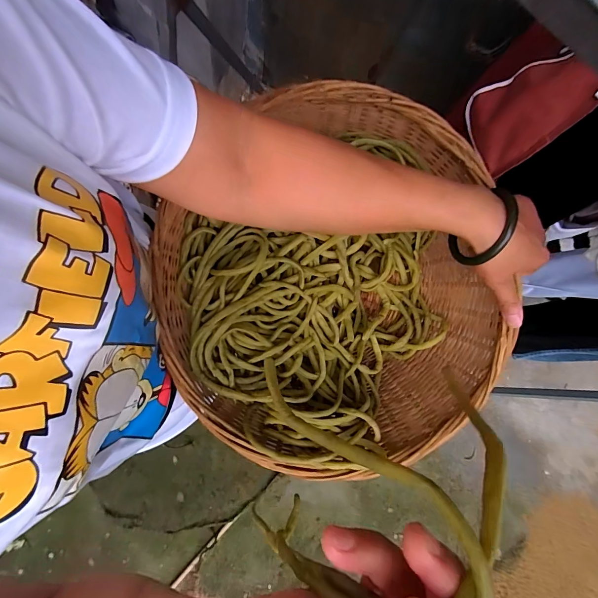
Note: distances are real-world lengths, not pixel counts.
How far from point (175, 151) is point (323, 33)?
1323mm

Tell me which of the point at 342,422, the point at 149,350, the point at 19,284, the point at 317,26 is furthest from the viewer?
the point at 317,26

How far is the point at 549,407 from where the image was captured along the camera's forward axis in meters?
1.71

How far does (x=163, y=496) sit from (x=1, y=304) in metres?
1.32

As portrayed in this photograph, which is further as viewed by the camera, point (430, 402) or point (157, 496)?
point (157, 496)

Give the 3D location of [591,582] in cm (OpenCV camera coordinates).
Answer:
(149.9, 145.3, 170.8)

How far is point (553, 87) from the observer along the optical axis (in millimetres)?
442

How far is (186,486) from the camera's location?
1.24 metres

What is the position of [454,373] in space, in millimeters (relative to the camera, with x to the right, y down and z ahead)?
(196, 94, 421)

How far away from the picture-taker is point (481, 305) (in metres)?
0.41

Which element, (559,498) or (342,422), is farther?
(559,498)

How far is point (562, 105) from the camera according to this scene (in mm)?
441

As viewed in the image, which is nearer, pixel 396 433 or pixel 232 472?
pixel 396 433

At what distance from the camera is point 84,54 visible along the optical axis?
0.16 metres

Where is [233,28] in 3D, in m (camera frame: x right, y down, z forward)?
(-0.260, -1.066, 1.316)

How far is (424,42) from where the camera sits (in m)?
1.22

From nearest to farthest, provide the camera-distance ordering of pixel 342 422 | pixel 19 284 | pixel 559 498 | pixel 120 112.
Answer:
pixel 19 284
pixel 120 112
pixel 342 422
pixel 559 498

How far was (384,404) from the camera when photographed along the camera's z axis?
1.447 ft

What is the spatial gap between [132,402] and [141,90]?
0.829 feet

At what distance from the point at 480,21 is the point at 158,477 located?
1.92 meters

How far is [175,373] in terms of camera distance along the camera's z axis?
1.146ft

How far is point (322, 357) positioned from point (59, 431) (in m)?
0.31

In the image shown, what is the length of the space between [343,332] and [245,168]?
285 millimetres
